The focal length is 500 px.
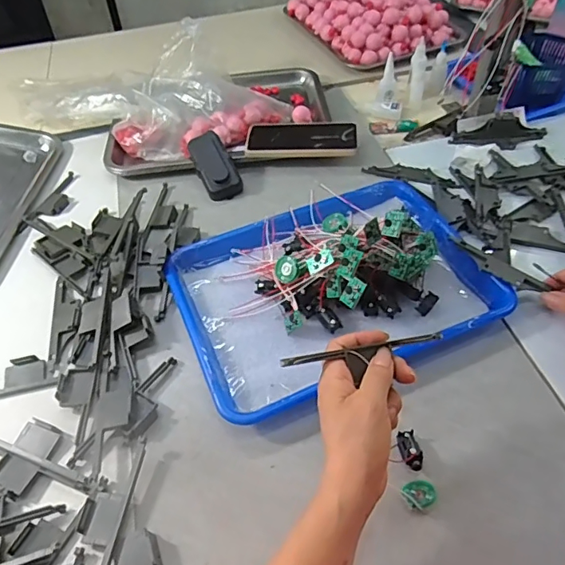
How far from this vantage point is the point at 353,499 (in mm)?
336

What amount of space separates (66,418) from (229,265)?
24.4 centimetres

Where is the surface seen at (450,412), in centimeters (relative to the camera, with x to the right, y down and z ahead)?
(15.9, 12.3, 47.8)

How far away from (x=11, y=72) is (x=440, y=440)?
108.2 cm

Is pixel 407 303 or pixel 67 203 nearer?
pixel 407 303

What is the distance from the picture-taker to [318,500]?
336 millimetres

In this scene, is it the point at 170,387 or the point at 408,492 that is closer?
the point at 408,492

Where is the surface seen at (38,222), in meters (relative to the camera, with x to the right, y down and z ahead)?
(-0.336, -0.083, 0.694)

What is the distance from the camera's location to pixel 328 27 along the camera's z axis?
3.235 ft

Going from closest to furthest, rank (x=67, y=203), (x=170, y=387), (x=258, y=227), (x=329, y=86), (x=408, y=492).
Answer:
(x=408, y=492)
(x=170, y=387)
(x=258, y=227)
(x=67, y=203)
(x=329, y=86)

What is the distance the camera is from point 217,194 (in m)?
0.71

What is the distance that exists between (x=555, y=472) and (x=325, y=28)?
0.88 meters

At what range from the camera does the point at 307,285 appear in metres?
0.53

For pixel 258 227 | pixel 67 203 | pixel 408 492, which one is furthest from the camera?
pixel 67 203

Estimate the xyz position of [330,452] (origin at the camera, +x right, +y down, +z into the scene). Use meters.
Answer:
(0.033, 0.117, 0.346)

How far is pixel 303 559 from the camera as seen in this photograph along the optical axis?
32.5 centimetres

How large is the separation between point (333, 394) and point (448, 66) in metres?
0.75

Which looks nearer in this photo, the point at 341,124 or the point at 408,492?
the point at 408,492

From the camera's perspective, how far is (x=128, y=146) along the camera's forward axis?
782 millimetres

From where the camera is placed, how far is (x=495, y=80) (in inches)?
28.24

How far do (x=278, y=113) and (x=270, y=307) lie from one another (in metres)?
0.40

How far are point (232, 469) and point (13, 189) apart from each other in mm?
559

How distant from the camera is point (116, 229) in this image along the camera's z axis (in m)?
0.66
